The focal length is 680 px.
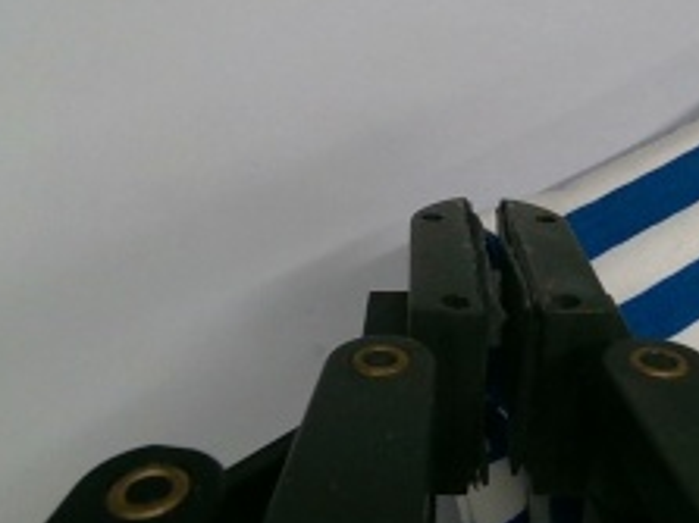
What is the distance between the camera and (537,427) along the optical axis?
0.08m

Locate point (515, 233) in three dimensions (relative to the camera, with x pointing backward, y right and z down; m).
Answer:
(-0.095, 0.024, -0.004)

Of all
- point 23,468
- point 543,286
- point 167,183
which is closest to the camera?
point 543,286

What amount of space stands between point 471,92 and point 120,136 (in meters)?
0.07

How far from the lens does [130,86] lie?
0.457 feet

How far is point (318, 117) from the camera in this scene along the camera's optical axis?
0.454 ft

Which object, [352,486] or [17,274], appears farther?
[17,274]

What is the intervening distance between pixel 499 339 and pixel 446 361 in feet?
0.04

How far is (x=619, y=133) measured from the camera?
140 mm

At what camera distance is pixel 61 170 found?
0.13 meters

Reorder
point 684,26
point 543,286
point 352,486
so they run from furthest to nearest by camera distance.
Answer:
point 684,26 > point 543,286 > point 352,486

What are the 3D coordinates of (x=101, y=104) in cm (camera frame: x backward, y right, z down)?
(-13.7, -4.7, -3.0)

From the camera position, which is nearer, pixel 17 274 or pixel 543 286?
pixel 543 286

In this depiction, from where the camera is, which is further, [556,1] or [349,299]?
[556,1]

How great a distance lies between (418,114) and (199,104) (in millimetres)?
43

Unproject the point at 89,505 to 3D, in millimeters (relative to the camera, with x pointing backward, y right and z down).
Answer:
(-63, -22, 21)

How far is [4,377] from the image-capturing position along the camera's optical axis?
11.4 cm

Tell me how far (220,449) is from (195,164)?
53mm

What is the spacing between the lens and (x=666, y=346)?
2.90 inches

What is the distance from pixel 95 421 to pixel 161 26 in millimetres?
81

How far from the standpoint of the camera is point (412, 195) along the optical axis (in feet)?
0.43

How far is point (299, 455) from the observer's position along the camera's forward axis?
0.06m
